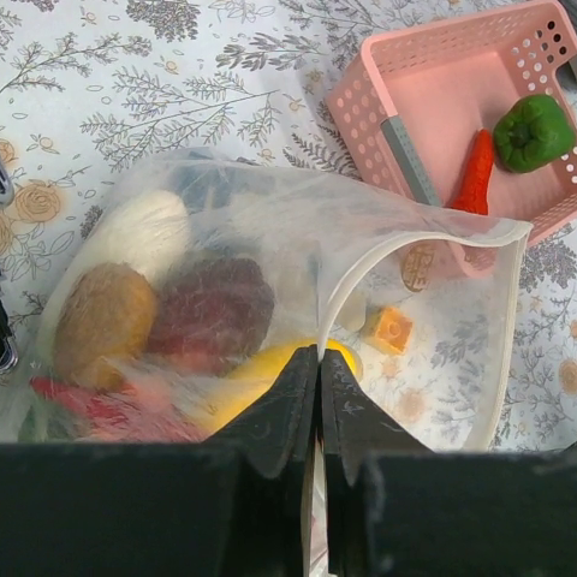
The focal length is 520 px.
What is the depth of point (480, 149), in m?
0.535
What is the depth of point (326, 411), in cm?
9.7
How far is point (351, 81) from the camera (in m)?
0.424
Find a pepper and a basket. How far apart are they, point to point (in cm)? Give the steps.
Pepper: at (534, 135), depth ≈ 52.0 cm
Basket: at (438, 77), depth ≈ 54.6 cm
Gap across the image ≈ 11.5 cm
Depth gap = 54.6 - 52.0 = 2.6 cm
Straight-line distance = √(gap across the image² + depth gap²) = √(11.5² + 2.6²) = 11.8 cm
